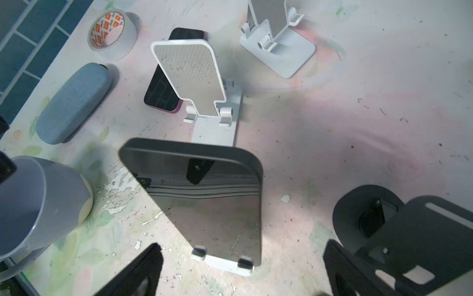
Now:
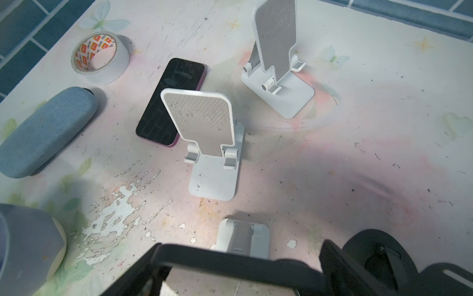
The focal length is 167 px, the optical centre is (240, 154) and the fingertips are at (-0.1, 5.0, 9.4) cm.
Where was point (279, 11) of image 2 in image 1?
out of view
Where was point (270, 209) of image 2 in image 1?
[266, 166]
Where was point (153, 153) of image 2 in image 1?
[159, 120]
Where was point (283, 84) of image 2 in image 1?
[281, 42]
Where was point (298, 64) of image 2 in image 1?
[296, 17]
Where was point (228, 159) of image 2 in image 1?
[224, 118]
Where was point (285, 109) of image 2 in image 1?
[283, 68]
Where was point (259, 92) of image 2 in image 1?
[256, 52]
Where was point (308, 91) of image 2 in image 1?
[309, 47]
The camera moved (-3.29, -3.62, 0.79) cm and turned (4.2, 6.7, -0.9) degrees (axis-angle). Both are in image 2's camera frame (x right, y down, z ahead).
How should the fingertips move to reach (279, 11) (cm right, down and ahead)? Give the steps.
Match in image 1: out of view, so can't triangulate
Depth ≈ 18.0 cm
Right of the camera ≈ 4.2 cm
Down from the camera ≈ -14.5 cm
Offset = (right, down, depth) - fingertips = (4.2, -14.5, 18.0) - (-0.1, 5.0, 9.4) = (4.3, -19.5, 8.6) cm
Between the fingers? no
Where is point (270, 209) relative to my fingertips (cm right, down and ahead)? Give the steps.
Match in image 1: (266, 166)
Lens distortion: small, but non-square pixels can throw off triangulation
Depth ≈ 22.8 cm
Right of the camera ≈ 4.1 cm
Down from the camera ≈ 6.9 cm
Offset = (right, down, depth) - fingertips = (4.1, 6.9, 22.8) - (-0.1, 5.0, 9.4) = (4.2, 1.9, 13.4) cm
Between the fingers? no
